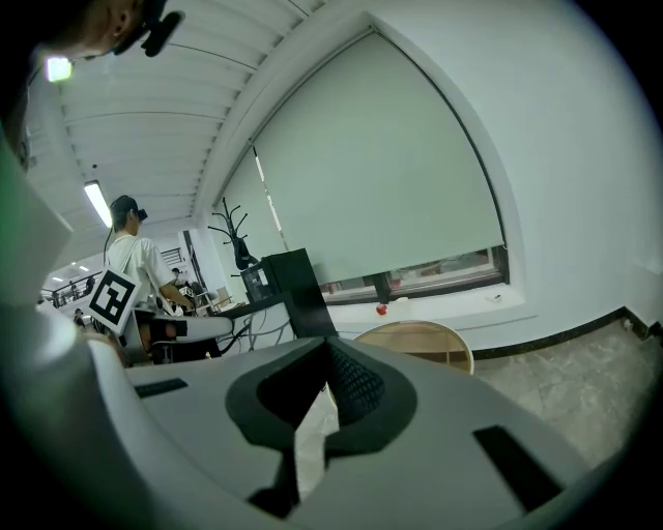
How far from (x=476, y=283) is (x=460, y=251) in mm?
295

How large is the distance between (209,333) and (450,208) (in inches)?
43.73

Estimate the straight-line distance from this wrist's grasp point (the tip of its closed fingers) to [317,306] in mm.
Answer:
1109

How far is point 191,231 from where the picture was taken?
3.311m

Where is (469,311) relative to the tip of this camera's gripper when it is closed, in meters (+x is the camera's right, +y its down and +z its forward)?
(0.786, 0.220, 0.586)

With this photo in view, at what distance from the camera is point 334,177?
1.119m

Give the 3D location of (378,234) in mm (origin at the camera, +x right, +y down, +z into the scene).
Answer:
(329, -195, 1054)

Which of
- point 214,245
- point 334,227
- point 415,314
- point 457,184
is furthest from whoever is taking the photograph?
point 214,245

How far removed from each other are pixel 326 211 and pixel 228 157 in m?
1.773

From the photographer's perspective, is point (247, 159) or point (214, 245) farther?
point (214, 245)

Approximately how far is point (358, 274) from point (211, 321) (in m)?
1.125

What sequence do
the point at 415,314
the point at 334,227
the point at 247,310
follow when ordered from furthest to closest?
the point at 334,227 > the point at 415,314 > the point at 247,310

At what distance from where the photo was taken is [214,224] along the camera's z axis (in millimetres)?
2594

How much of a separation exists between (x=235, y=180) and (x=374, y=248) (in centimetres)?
220.4

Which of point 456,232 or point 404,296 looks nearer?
point 456,232

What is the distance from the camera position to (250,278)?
41.52 inches

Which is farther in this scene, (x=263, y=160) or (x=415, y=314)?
(x=263, y=160)

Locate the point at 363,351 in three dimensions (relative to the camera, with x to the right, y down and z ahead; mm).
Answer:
(18, 50, 80)

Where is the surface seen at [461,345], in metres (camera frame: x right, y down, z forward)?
(0.548, 0.349, 0.502)

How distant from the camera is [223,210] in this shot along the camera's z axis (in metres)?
2.417

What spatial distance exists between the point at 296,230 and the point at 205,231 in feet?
8.201

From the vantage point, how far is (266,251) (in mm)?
1882

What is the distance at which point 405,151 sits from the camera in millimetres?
797

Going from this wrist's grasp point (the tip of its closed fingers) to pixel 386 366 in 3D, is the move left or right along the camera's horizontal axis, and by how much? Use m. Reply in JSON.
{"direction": "right", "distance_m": 0.032}

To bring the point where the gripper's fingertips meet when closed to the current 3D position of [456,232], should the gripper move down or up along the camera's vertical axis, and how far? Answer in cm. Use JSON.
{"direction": "up", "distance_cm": 23.0}

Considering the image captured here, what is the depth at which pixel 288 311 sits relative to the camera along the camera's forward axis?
266 millimetres

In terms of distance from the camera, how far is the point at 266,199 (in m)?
1.628
